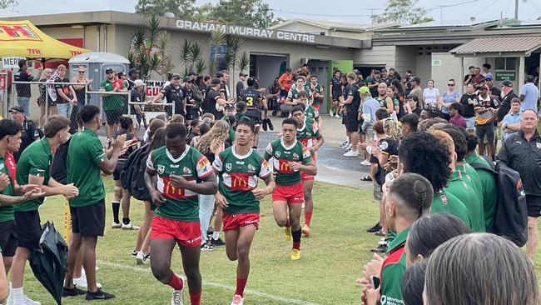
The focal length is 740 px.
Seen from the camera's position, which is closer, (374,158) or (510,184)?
(510,184)

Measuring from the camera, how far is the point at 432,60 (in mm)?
33000

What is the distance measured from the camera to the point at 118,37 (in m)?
27.9

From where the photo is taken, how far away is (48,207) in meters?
14.3

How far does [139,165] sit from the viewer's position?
955 cm

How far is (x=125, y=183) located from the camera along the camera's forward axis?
34.5ft

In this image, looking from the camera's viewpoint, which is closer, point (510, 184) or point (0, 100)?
point (510, 184)

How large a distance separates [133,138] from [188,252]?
499 centimetres

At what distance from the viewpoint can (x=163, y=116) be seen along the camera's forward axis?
40.7ft

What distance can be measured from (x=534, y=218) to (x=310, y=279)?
9.71ft

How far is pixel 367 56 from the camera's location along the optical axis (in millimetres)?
37500

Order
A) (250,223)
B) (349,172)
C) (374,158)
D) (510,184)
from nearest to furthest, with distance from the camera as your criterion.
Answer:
(510,184), (250,223), (374,158), (349,172)

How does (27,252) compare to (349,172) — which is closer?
(27,252)

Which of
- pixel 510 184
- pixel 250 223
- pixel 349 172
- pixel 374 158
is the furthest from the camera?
pixel 349 172

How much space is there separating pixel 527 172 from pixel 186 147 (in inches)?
173

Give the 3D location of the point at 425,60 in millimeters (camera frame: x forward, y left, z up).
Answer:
(36469, -7624, 4517)

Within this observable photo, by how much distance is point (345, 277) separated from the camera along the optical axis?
9.26 metres

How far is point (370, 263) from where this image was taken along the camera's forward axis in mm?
3861

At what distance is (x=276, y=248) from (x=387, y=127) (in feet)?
7.94

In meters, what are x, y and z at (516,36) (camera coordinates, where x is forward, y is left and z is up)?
(30.12, -9.98, 4.71)

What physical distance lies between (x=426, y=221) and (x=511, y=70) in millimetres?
28312

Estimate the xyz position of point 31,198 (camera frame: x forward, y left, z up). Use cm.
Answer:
(716, 231, -45)

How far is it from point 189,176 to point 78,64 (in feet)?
60.0
